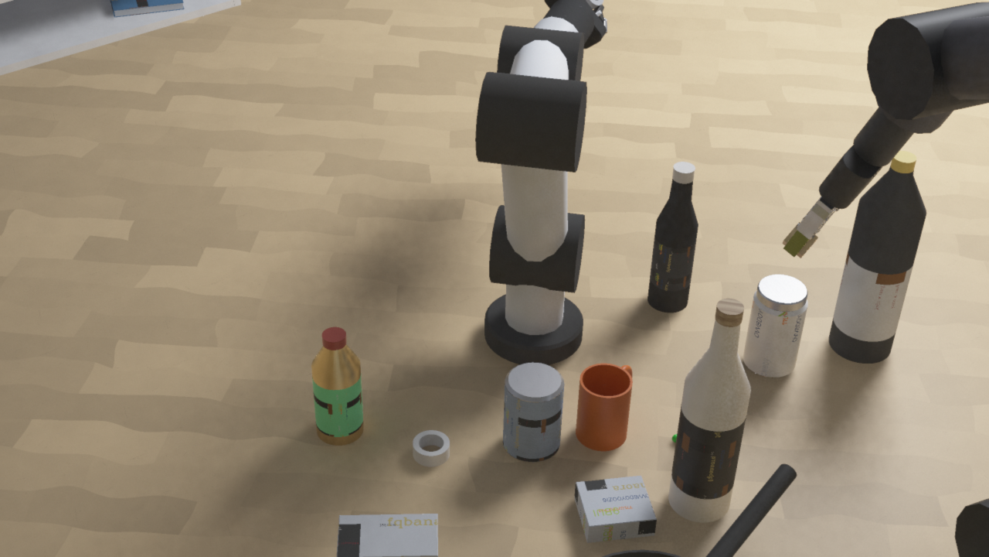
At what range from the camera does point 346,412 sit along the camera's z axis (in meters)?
1.651

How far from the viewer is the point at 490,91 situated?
4.901 ft

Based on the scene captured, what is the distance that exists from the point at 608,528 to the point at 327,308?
584 millimetres

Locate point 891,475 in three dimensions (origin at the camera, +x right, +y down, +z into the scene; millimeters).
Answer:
(503, 249, 1660)

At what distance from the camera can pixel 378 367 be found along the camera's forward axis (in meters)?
1.807

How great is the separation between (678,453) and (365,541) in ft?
1.390

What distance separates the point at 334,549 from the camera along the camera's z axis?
1.540 metres

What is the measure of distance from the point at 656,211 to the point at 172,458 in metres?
0.893

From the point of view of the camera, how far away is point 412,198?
2155 millimetres

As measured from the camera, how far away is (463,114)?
7.819 ft

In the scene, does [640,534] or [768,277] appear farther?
[768,277]

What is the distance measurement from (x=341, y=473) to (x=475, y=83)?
41.52 inches

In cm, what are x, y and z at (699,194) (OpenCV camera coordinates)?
(34.2, -14.0, 218.4)

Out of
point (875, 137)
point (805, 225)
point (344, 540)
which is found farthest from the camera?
point (805, 225)

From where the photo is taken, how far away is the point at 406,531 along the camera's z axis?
1333mm

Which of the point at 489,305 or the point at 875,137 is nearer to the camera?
the point at 875,137

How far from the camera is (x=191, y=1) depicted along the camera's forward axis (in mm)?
2708
